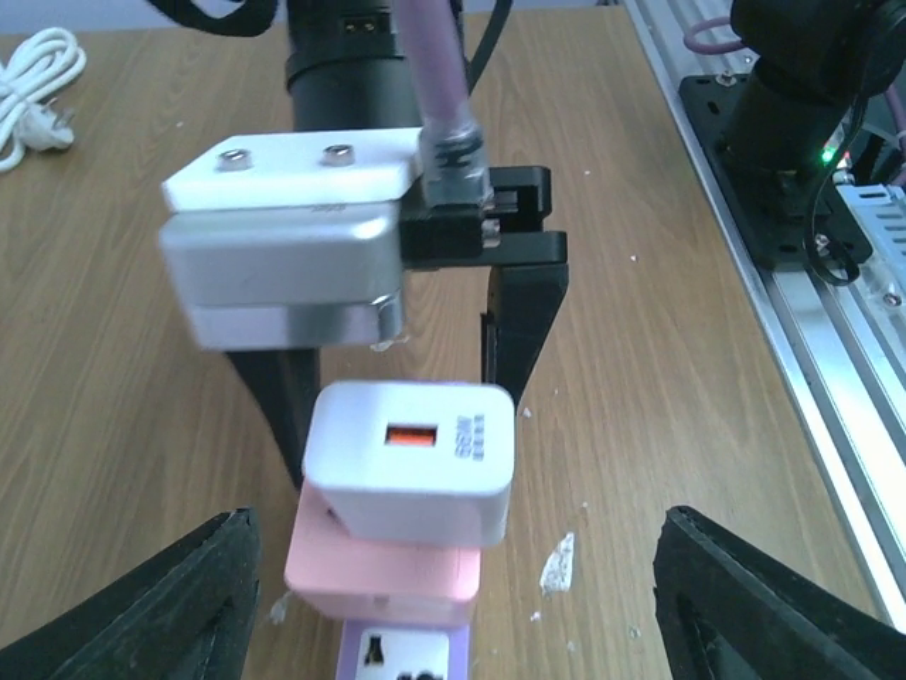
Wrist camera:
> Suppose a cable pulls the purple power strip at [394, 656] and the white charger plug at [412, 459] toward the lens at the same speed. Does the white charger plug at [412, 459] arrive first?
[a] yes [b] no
a
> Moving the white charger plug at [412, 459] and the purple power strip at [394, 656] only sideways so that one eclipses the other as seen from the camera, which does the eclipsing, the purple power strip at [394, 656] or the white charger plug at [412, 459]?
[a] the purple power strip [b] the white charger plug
b
